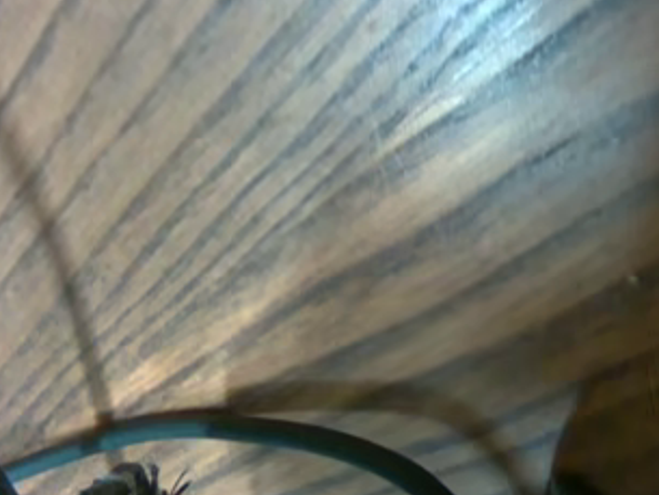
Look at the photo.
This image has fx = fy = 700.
Say the depth of the point at column 606, row 22. Answer in m. Return JSON.

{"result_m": 0.073}

From the camera's point of view, which is nearer: the point at column 135, row 342 or the point at column 588, row 223? Return JSON.

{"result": "point at column 588, row 223"}

Camera distance of the point at column 394, row 48? Answer in m. Return JSON.

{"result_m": 0.084}

Estimate the camera's range to the point at column 342, row 154. Answer in m. Return JSON.

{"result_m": 0.092}

Depth estimate for the point at column 186, row 117, please. Answer in m. Return JSON.

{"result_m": 0.101}

Judging from the image, how far is the point at column 601, row 383 from the point at column 186, row 117? Answer in m. Return JSON.

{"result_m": 0.067}

The point at column 601, row 383 — depth? Answer in m. Return JSON.

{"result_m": 0.087}

